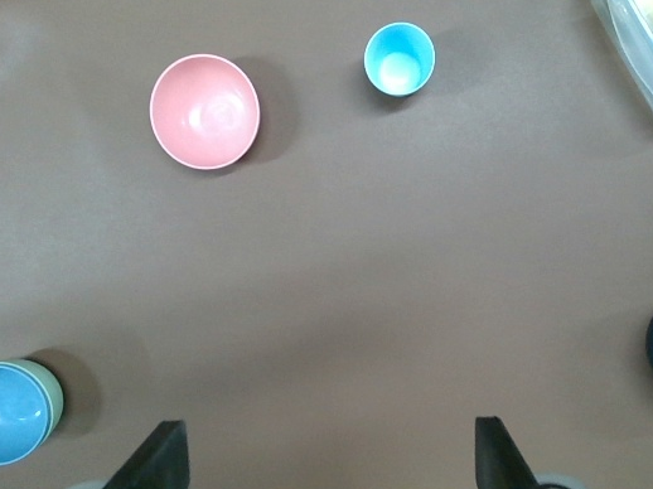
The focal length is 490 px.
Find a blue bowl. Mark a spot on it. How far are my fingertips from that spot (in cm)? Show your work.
Where the fingertips would meet: pixel (333, 424), depth ~ 16.4 cm
Blue bowl: pixel (5, 421), depth ~ 66.8 cm
Forward = object depth - fingertip depth = 66.8 - 16.4 = 50.4 cm
Right of the fingertips ~ -48.8 cm
Down from the fingertips ~ 18.3 cm
Total distance = sqrt(forward**2 + right**2 + down**2) = sqrt(50.4**2 + (-48.8)**2 + 18.3**2) = 72.5 cm
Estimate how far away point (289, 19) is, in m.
0.606
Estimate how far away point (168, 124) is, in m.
0.602
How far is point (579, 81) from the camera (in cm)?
59.1
